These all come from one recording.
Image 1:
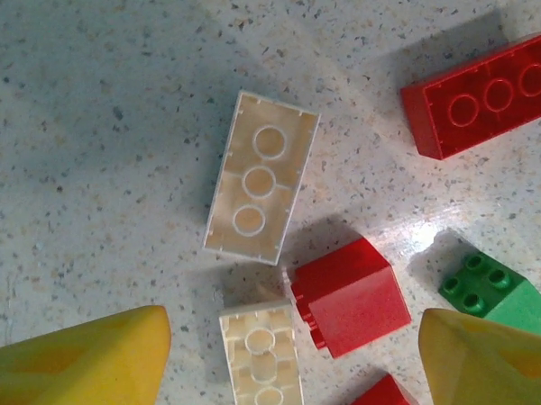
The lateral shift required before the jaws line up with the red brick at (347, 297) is 22 mm to the right.
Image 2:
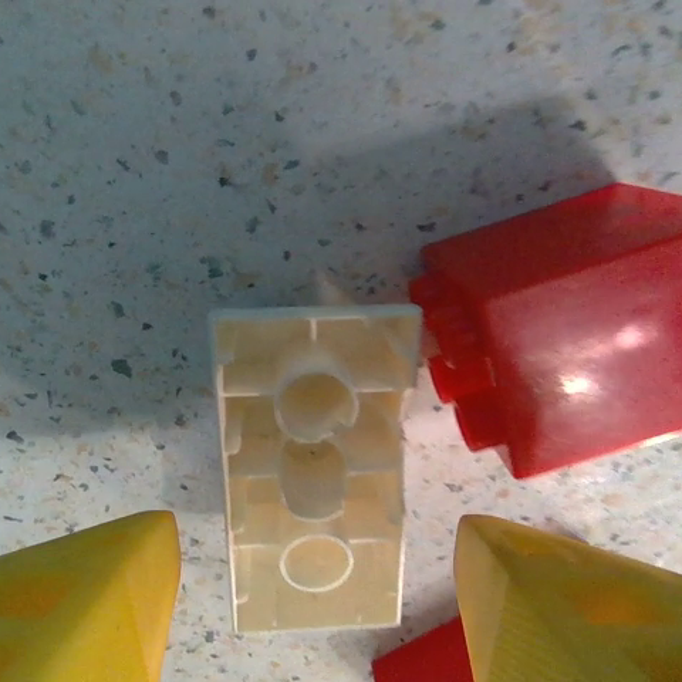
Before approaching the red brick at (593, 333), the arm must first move 38 mm to the right and 39 mm up.
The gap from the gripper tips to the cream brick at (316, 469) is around 12 mm.
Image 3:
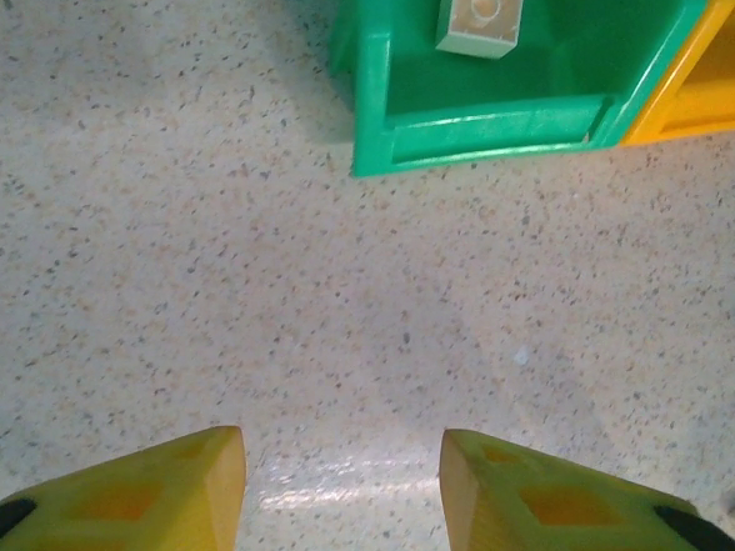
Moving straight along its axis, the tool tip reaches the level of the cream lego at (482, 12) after 173 mm.
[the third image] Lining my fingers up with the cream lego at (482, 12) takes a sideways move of 60 mm to the right.
